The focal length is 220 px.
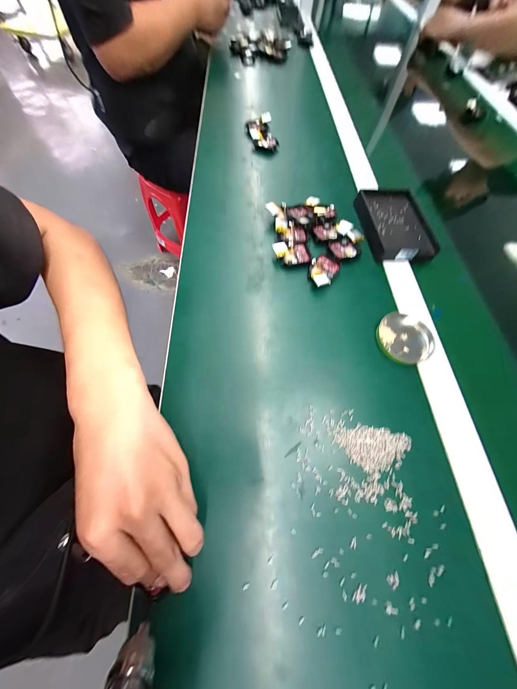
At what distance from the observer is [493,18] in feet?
2.100

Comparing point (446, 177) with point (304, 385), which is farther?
point (446, 177)

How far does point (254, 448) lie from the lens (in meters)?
0.230

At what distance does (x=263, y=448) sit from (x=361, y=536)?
0.369 feet

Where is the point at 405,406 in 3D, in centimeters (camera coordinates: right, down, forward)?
(16.6, 7.0, 25.3)

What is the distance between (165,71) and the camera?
0.593 metres

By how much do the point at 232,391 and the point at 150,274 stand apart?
119.4cm

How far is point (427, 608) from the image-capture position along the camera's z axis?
0.182m

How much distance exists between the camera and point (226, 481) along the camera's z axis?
21.7 centimetres

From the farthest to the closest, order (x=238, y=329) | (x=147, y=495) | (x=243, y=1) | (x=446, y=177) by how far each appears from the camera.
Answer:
(x=446, y=177), (x=243, y=1), (x=238, y=329), (x=147, y=495)

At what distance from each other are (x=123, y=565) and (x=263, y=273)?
0.312 meters

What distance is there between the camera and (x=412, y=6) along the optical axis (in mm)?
1178

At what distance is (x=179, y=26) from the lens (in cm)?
56.3

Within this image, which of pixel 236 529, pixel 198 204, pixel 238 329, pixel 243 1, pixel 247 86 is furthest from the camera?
pixel 243 1

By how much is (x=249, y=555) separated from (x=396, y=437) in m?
0.179

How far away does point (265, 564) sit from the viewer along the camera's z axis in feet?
0.626

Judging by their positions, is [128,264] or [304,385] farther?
[128,264]

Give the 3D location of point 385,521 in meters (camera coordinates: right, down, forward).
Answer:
(0.117, 0.163, 0.205)

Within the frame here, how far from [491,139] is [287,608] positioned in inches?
52.16

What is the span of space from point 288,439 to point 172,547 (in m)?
0.126

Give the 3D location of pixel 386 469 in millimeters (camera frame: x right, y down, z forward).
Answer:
(127, 124, 222)

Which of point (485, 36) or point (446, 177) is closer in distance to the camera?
point (485, 36)

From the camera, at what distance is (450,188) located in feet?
3.476
